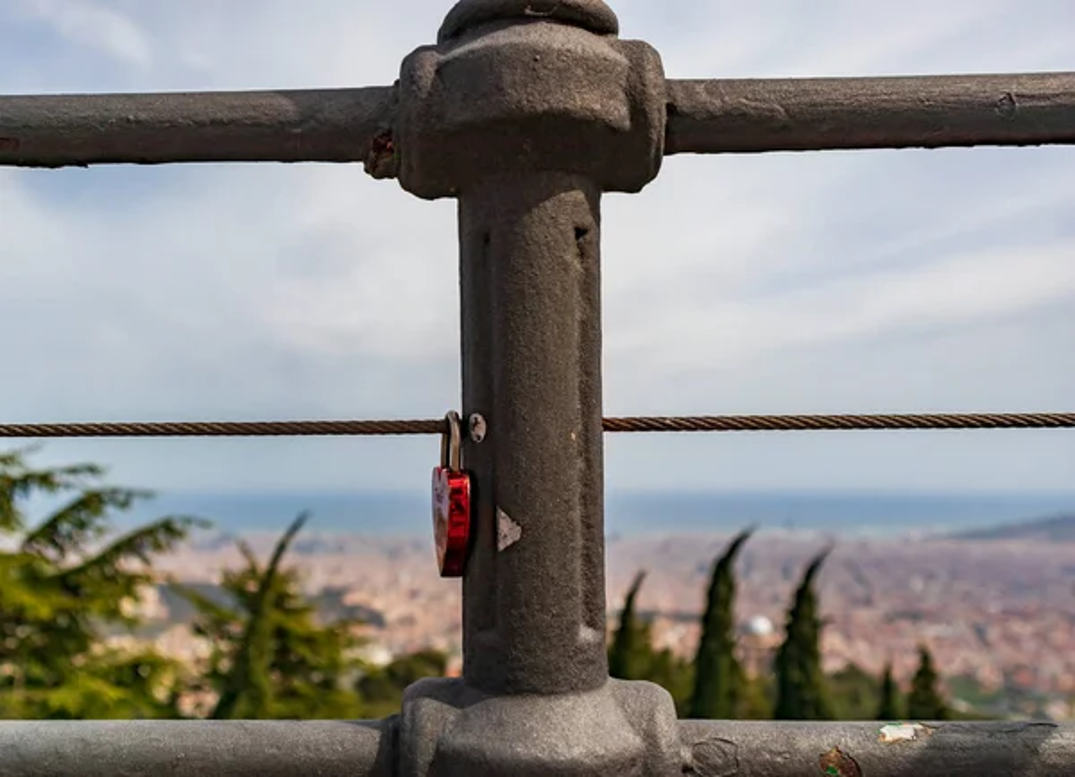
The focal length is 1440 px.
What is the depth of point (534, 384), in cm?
64.8
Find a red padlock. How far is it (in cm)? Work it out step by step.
Location: (452, 502)
Opposite edges: (452, 412), (452, 575)
Span in the image = 575 − 412 = 163 px
Physical span ≈ 7.4 cm
Depth = focal length × physical span / span in the image = 1440 × 7.4 / 163 = 65.4 cm
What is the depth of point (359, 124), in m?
0.660
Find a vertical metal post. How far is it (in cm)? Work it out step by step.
Location: (534, 434)
Opposite edges: (531, 176), (538, 691)
Span in the image = √((538 − 531)² + (691 − 176)²) = 515 px
Physical span ≈ 23.3 cm
Depth = focal length × physical span / span in the image = 1440 × 23.3 / 515 = 65.1 cm
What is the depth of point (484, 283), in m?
0.654
